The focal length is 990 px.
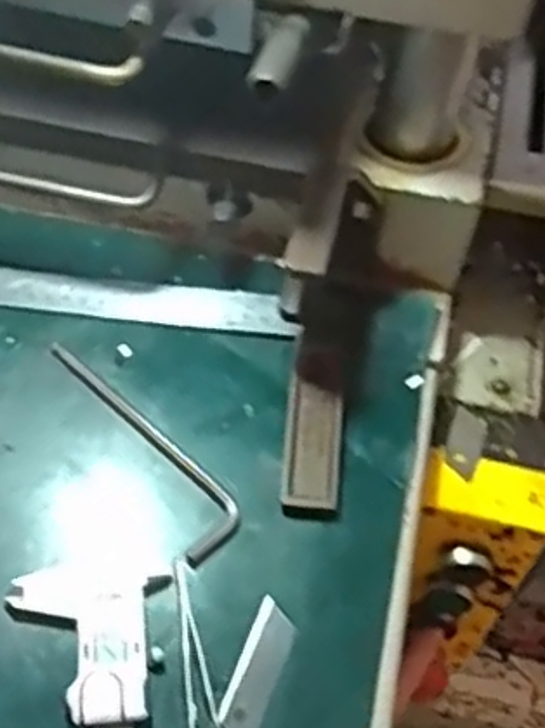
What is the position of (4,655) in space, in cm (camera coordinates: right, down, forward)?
(-11.6, 12.6, 42.1)

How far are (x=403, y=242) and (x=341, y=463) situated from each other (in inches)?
5.16

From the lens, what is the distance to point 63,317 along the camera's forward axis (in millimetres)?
539

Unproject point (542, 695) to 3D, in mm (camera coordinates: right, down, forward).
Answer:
(224, 277, 828)

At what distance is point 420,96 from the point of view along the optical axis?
1.712ft

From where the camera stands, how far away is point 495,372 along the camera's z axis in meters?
0.57

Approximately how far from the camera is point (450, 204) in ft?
1.72

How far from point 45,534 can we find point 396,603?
166mm

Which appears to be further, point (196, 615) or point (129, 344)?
point (129, 344)

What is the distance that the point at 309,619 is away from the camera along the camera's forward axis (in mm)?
446

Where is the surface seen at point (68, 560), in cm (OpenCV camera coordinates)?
(-9.4, 9.0, 44.8)

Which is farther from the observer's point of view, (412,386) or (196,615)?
(412,386)

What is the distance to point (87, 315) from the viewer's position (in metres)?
0.54

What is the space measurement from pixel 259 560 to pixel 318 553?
0.092ft

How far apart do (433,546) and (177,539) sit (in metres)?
0.15

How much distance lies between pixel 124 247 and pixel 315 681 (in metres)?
0.27

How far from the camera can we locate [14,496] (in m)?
0.47

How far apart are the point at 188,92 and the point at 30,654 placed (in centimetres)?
30.2

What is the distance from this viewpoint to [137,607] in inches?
17.07

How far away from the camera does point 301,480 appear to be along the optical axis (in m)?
0.48
